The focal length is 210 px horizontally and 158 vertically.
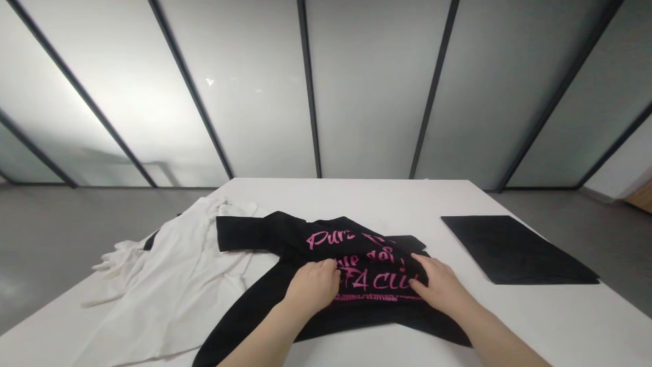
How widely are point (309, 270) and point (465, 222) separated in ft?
1.852

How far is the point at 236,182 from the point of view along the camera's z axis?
107.6cm

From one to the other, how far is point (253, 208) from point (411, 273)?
0.621 m

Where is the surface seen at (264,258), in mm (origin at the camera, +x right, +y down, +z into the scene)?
(-161, 263, 542)

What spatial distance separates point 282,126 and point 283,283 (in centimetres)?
198.1

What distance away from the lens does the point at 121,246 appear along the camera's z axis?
0.622m

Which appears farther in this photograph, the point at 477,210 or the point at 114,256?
the point at 477,210

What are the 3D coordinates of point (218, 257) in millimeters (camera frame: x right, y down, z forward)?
(-279, 258, 544)

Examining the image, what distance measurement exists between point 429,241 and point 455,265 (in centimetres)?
10.5

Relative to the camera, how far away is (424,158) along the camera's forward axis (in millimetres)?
2192

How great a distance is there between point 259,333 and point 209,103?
235.8cm

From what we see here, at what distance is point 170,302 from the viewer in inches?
16.92

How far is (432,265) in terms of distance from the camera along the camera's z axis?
406mm

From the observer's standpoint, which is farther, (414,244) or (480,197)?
(480,197)

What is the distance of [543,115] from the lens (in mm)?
1819

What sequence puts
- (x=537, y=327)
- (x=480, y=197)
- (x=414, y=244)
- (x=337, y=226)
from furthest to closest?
(x=480, y=197) → (x=337, y=226) → (x=414, y=244) → (x=537, y=327)

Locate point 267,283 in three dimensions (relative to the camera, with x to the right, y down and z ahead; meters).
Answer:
(-0.130, 0.299, 0.450)

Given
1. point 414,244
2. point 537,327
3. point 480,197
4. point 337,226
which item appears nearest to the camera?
point 537,327

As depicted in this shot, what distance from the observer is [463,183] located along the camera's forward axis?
3.107 ft

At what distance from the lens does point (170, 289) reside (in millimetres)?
464

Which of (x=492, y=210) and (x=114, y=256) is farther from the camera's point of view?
(x=492, y=210)

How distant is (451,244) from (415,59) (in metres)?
1.836

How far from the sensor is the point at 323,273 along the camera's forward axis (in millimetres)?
393
